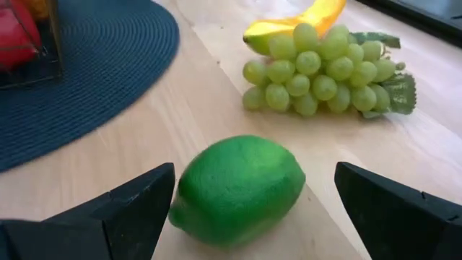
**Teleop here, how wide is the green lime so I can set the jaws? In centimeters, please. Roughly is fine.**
5cm

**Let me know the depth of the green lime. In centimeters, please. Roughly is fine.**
10cm

